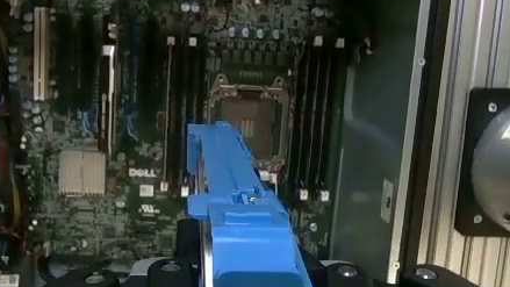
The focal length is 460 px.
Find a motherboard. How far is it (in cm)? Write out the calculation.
Location: (106, 177)
Endpoints: (19, 114), (340, 104)
Span in the image = sqrt((340 - 19)^2 + (114 - 104)^2) = 321 px
True span: about 31.3 cm
Distance from the camera = focal length * true span / span in the image = 460 * 31.3 / 321 = 44.9 cm
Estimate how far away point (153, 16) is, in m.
0.436
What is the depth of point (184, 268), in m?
0.111
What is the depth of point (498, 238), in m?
0.501
